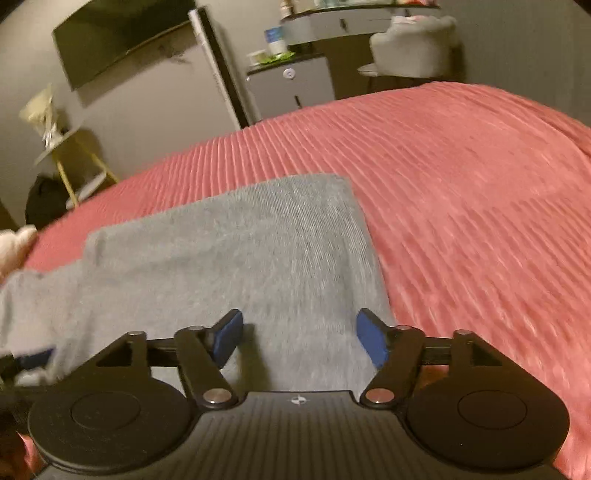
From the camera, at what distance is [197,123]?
5.209 feet

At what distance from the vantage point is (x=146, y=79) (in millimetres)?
1303

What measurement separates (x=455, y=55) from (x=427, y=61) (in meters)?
0.29

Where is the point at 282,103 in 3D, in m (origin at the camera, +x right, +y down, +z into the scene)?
(-0.069, -0.708, 1.186)

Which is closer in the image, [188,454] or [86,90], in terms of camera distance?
[188,454]

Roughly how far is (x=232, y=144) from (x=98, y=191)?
166.8 cm

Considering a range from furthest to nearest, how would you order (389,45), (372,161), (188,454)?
(389,45)
(372,161)
(188,454)

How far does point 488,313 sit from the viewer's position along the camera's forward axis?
5.80 inches

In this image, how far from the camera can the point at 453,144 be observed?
285 millimetres

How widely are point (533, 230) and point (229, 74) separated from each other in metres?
1.47

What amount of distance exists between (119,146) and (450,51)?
208.3 cm

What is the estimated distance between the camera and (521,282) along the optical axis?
15.2cm

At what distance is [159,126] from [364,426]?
1969 millimetres

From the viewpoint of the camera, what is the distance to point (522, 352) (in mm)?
119

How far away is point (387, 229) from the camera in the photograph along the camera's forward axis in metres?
0.22

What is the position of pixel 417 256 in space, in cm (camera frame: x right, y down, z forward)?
(9.1, 0.3, 19.5)

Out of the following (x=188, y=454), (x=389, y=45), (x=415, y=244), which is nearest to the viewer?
(x=188, y=454)

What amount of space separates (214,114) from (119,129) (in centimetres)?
69.5

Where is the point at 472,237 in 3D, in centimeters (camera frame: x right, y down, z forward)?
(14.3, -1.1, 19.3)

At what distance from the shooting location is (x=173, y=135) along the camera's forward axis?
1609mm

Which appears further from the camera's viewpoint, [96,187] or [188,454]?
[96,187]

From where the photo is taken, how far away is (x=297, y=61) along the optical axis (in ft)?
3.48

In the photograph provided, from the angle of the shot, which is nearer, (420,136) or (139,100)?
(420,136)
